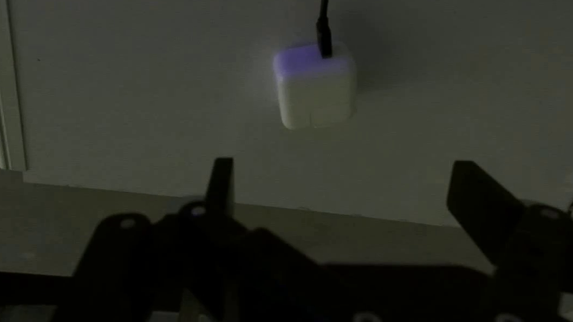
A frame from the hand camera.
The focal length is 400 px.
The real-world width of the white plug at (315, 79) is close to 45 millimetres.
The range from the camera to the white plug at (315, 79) is 225 millimetres.
